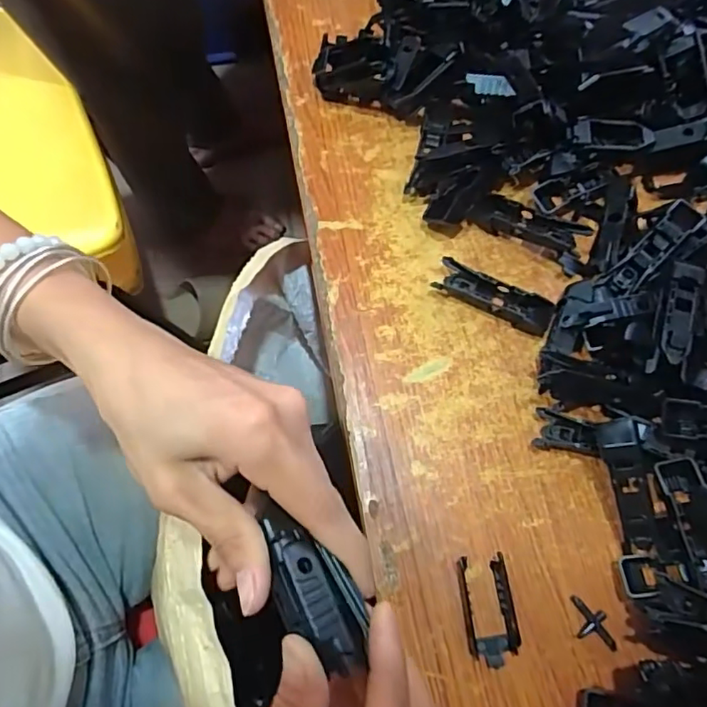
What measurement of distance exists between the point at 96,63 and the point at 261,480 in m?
0.572

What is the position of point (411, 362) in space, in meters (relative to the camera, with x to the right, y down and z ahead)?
(0.033, 0.005, 0.317)

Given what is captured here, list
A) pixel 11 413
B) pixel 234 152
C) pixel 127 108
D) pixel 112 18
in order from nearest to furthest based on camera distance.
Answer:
pixel 11 413
pixel 112 18
pixel 127 108
pixel 234 152

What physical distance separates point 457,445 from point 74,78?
57.8cm

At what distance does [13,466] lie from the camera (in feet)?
1.234

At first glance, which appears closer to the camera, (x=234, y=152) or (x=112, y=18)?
(x=112, y=18)

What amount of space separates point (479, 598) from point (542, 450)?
8.3 centimetres

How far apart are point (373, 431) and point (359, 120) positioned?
0.667ft

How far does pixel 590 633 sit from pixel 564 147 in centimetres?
26.7

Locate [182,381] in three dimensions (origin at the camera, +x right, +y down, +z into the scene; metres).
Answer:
(-0.065, 0.011, 0.216)

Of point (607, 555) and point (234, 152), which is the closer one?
point (607, 555)

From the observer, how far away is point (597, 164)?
346mm

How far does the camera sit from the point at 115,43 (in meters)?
0.586

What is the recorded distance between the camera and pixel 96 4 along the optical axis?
1.792 feet

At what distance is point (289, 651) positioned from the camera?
0.619ft

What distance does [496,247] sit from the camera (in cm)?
34.3

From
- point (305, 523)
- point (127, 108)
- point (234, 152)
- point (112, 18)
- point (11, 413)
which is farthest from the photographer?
point (234, 152)

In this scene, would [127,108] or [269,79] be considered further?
[269,79]

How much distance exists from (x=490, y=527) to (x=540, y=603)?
42mm

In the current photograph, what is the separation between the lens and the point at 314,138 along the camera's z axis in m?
0.361

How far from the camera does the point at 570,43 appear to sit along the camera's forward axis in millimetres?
327

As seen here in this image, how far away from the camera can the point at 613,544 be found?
11.42 inches

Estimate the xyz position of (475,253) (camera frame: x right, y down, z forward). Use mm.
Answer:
(73, -60, 341)
